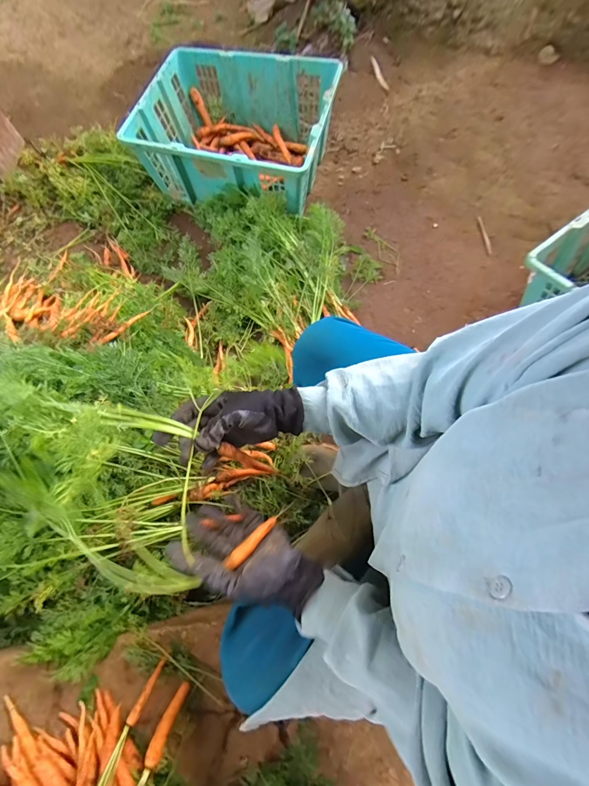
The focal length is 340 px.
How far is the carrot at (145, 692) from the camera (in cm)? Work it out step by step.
Endpoints: (163, 658), (129, 726)
Physical span: about 11.2 cm
Span in the image = sqrt((163 - 129)^2 + (726 - 658)^2) = 76 px
Distance = focal length * physical span / span in the image = 340 * 11.2 / 76 = 50.1 cm
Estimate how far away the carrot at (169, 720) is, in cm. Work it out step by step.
Endpoints: (184, 681), (148, 769)
Physical span: about 13.3 cm
Span in the image = sqrt((184 - 148)^2 + (769 - 681)^2) = 95 px
Distance = focal length * physical span / span in the image = 340 * 13.3 / 95 = 47.6 cm
